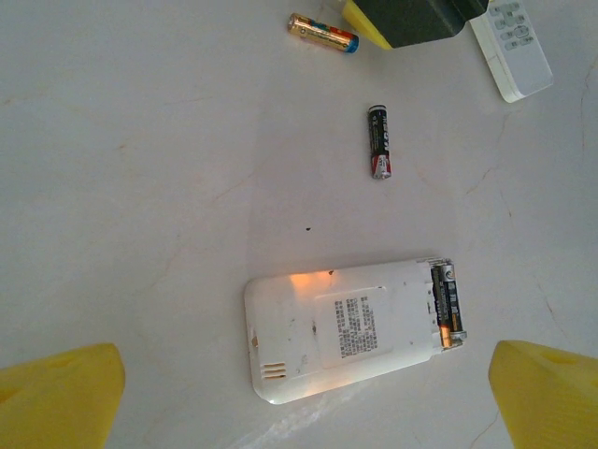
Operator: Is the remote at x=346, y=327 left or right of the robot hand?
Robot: Right
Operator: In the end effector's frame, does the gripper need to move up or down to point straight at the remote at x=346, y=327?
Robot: Down
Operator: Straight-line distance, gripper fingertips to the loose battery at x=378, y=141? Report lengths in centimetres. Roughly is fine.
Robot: 15cm
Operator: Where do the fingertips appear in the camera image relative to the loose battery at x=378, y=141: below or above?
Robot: Below
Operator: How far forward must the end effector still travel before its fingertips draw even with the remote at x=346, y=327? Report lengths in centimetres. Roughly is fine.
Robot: 6cm
